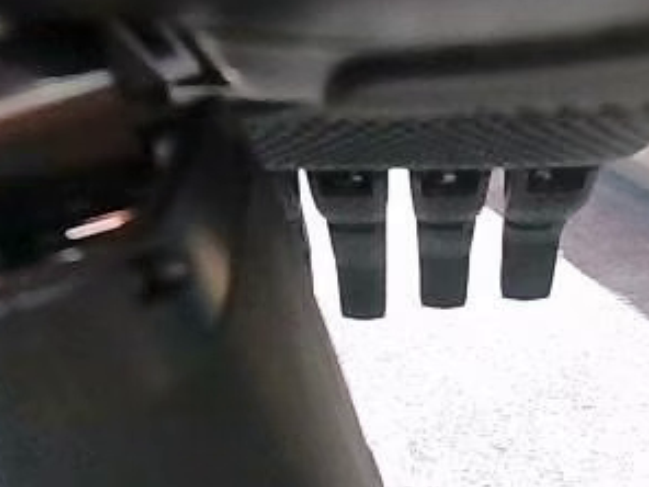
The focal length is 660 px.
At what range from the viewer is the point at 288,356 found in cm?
7.2

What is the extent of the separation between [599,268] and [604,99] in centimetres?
79.7

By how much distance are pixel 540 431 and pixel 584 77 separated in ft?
1.95

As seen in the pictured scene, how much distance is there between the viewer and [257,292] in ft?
0.22

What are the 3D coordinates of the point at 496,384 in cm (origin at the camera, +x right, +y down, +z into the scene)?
(17.4, 14.2, 64.9)

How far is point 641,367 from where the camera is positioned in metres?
0.65

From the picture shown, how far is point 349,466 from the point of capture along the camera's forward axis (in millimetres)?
81

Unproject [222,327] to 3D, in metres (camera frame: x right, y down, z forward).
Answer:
(-0.010, 0.008, 0.064)

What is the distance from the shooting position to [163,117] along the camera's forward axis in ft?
0.21

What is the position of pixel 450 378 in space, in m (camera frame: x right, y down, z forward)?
(0.129, 0.137, 0.662)

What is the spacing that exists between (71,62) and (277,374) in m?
0.03

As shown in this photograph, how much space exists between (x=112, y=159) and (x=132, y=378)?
0.02 m

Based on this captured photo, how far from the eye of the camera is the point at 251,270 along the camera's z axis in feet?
0.22

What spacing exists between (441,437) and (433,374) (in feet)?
0.29

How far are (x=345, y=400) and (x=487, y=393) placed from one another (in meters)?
0.59

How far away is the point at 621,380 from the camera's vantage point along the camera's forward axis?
63.9cm

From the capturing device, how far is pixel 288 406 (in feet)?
0.23

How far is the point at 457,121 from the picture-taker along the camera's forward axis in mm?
65
